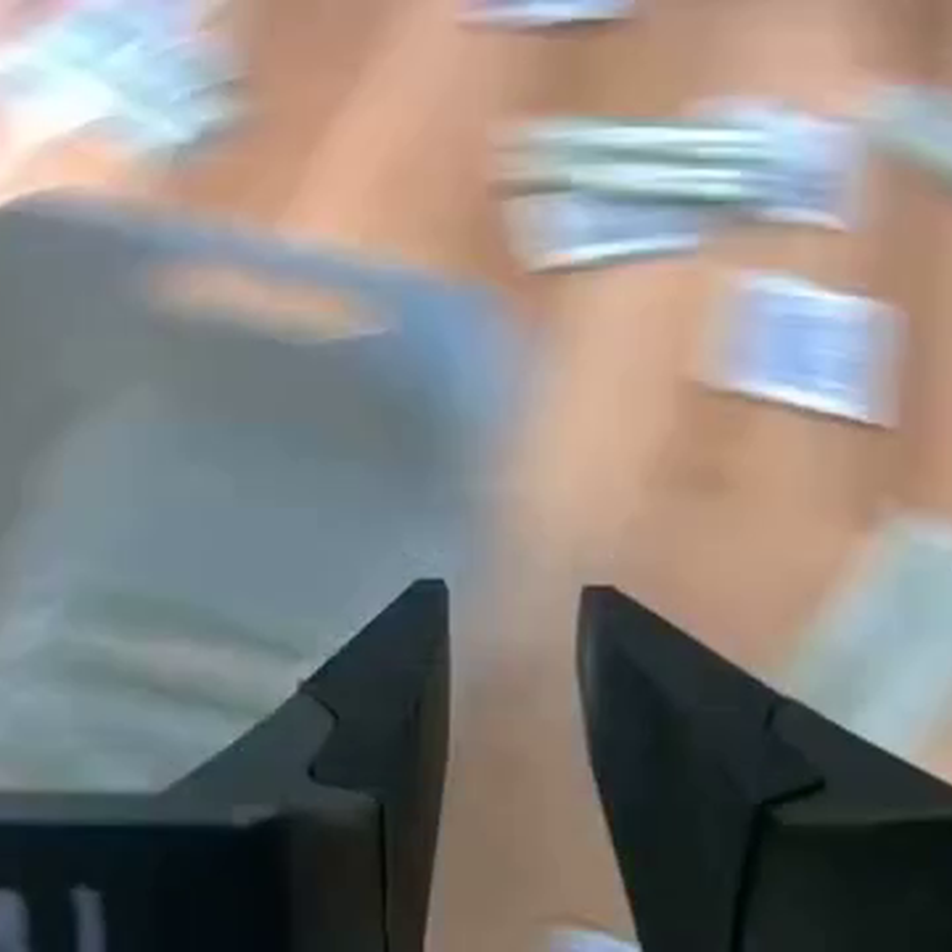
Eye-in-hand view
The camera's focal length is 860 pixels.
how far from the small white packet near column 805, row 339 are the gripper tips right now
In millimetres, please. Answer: 222
